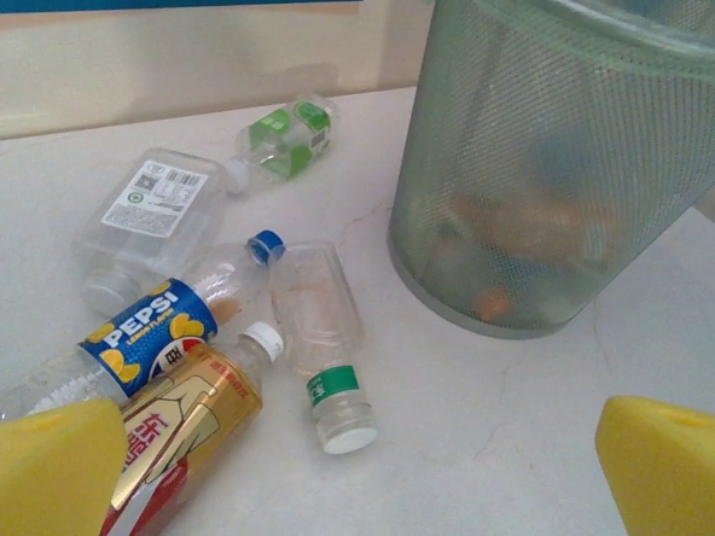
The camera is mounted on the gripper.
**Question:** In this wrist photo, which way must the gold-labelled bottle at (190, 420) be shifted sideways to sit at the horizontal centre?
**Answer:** right

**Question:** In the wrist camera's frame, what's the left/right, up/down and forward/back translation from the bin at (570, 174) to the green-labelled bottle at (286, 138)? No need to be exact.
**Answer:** left 0.20m, up 0.07m and forward 0.21m

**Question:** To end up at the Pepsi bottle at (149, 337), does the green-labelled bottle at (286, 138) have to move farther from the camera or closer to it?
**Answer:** closer

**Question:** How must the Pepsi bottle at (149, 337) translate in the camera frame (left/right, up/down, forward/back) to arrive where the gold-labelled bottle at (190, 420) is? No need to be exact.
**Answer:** right 0.04m, down 0.04m and back 0.04m

